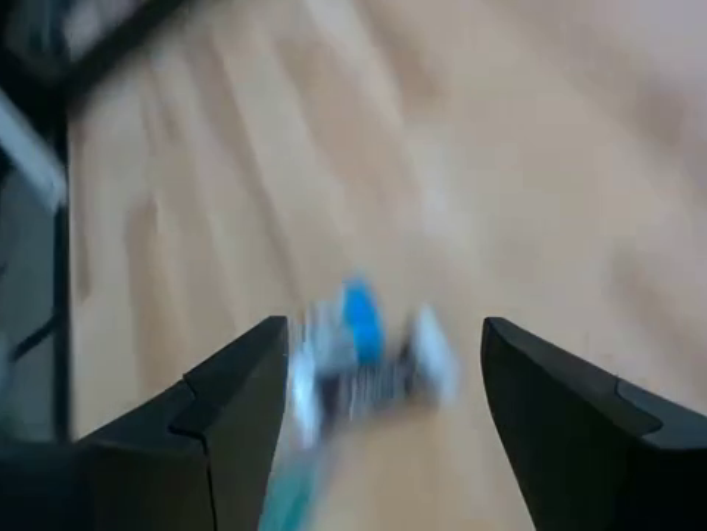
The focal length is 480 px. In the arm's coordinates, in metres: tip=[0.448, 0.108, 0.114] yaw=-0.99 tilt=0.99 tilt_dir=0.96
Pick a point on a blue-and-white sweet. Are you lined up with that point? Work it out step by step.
Blue-and-white sweet: at (361, 353)
Where the gripper would land, going straight down: (509, 431)
Gap right in the image ≈ -0.061 m
Gap up in the image ≈ 0.040 m
Image right, in the arm's axes = (cos(yaw), sin(yaw)) = (cos(-0.99), sin(-0.99)) = (0.549, -0.836)
Image up, in the arm's axes = (-sin(yaw), cos(yaw)) = (0.836, 0.549)
Move = gap right · image right + gap up · image up = -0.061 · (0.549, -0.836) + 0.040 · (0.836, 0.549) = (0.000, 0.073) m
Goal = tip + move = (0.448, 0.108) + (0.000, 0.073) = (0.448, 0.181) m
Distance to move = √(0.000² + 0.073²) = 0.073 m
Lined up (within 0.02 m)? 0.073 ≥ 0.02, so no
